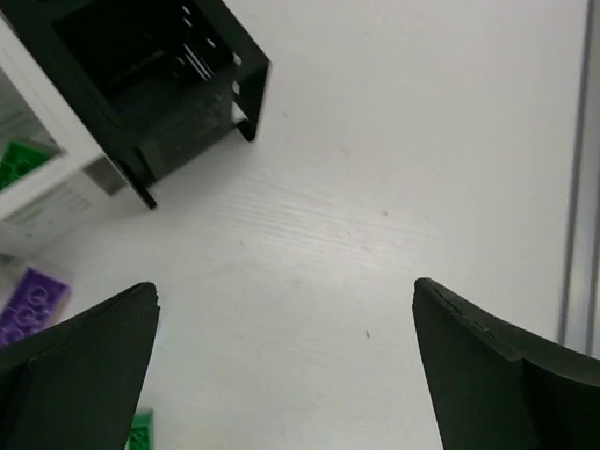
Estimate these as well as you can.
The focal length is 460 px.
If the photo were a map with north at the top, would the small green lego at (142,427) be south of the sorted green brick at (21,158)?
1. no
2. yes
2
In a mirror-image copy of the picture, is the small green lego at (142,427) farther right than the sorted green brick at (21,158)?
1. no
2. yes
1
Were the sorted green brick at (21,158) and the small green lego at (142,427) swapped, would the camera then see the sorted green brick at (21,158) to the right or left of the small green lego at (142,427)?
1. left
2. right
2
